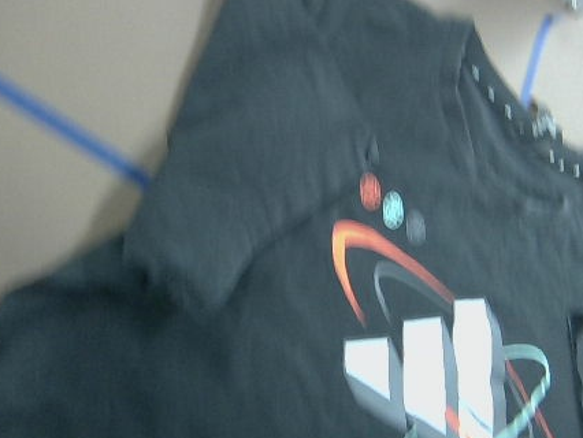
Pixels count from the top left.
what is distance of the surface at (560, 67) to the camera
Use metres. Format: JSON
=> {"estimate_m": 0.594}
Distance of the surface at (262, 266) relative to the surface at (155, 169) (metres)? Format: JSON
=> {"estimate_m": 0.084}
Could you estimate how far the surface at (281, 137) is from the camera (metres)? Format: JSON
=> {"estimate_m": 0.393}
How far is the surface at (538, 37) located from the surface at (340, 388) (metres)? Format: JSON
=> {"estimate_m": 0.381}
